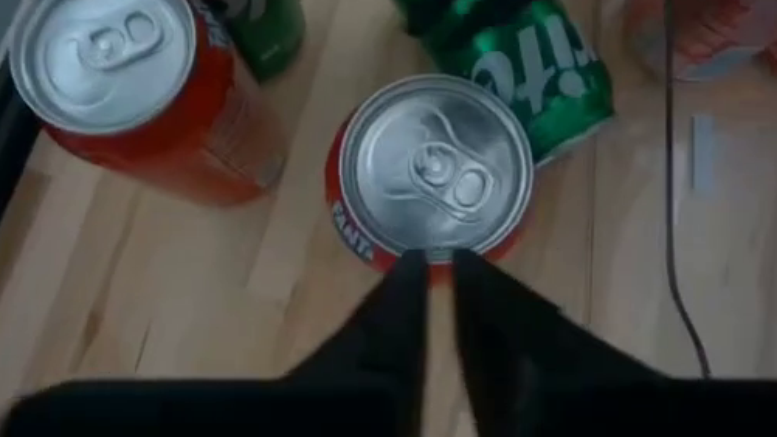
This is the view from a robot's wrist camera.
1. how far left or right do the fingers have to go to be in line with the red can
Probably 0.3cm right.
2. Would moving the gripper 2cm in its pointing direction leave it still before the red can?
yes
